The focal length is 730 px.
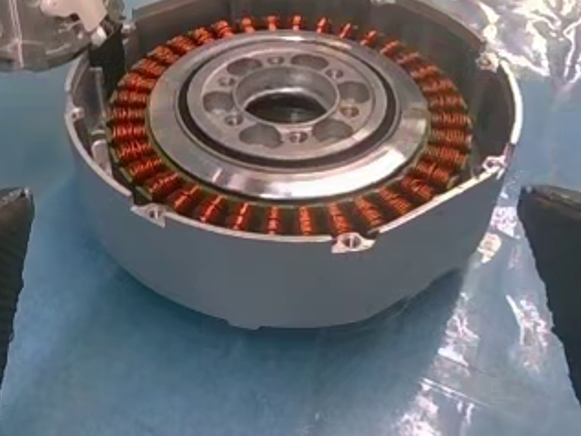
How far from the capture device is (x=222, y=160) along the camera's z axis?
0.462ft

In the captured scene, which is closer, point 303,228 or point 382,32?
point 303,228

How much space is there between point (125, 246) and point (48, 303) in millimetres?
30

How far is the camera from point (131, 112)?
15.1 cm

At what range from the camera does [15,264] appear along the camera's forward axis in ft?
0.308

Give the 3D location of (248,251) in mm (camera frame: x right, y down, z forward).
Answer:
(-7, 6, 123)

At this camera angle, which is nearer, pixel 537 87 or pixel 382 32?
pixel 382 32

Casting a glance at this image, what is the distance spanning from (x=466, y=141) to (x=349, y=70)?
0.101ft

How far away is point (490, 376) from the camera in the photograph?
0.155 m

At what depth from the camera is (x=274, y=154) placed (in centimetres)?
14.2

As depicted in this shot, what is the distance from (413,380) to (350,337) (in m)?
0.015

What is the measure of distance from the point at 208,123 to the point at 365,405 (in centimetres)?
6.4

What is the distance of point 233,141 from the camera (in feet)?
0.468

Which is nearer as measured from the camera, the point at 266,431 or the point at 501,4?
the point at 266,431

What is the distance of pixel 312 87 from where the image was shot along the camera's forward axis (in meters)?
0.163

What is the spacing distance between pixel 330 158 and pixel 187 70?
0.042 meters

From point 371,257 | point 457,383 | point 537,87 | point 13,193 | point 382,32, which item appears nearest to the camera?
point 13,193

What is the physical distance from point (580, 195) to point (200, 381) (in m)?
0.080

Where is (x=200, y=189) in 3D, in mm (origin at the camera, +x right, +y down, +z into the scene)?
(-17, -5, 136)

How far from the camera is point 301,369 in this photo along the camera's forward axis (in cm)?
14.9

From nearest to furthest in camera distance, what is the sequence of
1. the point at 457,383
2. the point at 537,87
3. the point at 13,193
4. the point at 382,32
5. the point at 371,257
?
the point at 13,193, the point at 371,257, the point at 457,383, the point at 382,32, the point at 537,87

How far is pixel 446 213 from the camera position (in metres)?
0.136

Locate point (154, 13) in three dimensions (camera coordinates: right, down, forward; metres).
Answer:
(-0.033, -0.050, 0.169)
